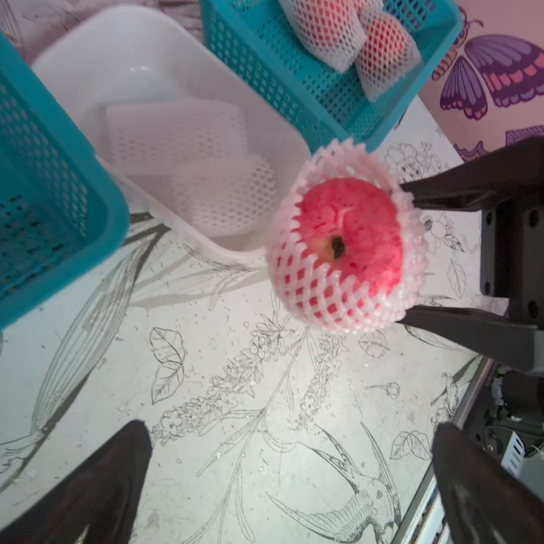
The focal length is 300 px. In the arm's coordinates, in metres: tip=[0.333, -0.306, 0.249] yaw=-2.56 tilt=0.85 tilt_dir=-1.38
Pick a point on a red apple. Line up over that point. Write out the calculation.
Red apple: pixel (348, 223)
Spot straight below the gripper: (198, 388)
Error right in the image ≈ 0.030 m
Error up in the image ≈ 0.076 m
Image right, in the arm's axes = (cos(yaw), sin(yaw)) = (cos(-2.56), sin(-2.56)) = (-0.836, -0.549)
Image up, in the arm's axes = (-sin(yaw), cos(yaw)) = (0.549, -0.836)
Move = error right × image right + error up × image up = 0.030 × (-0.836, -0.549) + 0.076 × (0.549, -0.836) = (0.017, -0.080) m
Goal = tip + move = (0.333, -0.306) + (0.017, -0.080) = (0.350, -0.386) m
Length of the move = √(0.017² + (-0.080)²) = 0.082 m
Lined up before moving (within 0.02 m)? 0.082 ≥ 0.02, so no
